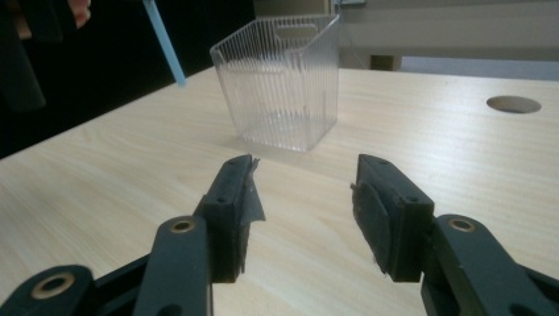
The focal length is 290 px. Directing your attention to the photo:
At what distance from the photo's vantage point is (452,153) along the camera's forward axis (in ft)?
0.866

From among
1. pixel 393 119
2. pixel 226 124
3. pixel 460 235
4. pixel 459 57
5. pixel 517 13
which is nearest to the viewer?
pixel 460 235

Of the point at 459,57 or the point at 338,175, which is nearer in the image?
the point at 338,175

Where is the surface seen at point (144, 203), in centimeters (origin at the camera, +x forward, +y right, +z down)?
(26.9, -12.7, 4.3)

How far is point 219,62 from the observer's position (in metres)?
0.292

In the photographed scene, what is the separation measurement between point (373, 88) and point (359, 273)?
301 mm

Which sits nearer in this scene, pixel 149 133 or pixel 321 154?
pixel 321 154

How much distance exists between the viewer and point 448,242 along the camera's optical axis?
0.202 feet

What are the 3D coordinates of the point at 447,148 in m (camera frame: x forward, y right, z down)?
(0.272, 0.161, -0.009)

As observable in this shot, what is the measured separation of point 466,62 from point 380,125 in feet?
7.509

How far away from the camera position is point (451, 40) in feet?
4.537

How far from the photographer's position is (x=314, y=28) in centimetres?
31.1

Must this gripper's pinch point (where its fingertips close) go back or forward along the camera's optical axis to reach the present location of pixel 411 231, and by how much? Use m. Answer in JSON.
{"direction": "back", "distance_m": 0.040}

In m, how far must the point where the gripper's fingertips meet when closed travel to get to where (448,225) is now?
0.056

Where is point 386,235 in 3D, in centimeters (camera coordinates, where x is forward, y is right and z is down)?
(7.7, 2.9, 2.1)

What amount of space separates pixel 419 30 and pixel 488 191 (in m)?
1.499

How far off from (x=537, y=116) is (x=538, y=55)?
1324mm

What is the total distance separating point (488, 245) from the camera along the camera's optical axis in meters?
0.060

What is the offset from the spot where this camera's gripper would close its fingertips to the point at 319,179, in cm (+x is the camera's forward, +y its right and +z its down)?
(14.9, 2.8, 1.3)

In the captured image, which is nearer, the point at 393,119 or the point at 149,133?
the point at 393,119

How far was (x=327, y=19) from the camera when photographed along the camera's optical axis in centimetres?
29.7

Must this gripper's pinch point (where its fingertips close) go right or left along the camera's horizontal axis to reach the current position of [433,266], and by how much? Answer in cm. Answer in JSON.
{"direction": "right", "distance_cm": 2.9}

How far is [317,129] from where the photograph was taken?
30.1cm

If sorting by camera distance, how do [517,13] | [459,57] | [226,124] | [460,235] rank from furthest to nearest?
[459,57], [517,13], [226,124], [460,235]

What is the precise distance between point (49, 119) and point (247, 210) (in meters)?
0.659

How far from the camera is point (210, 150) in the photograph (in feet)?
1.090
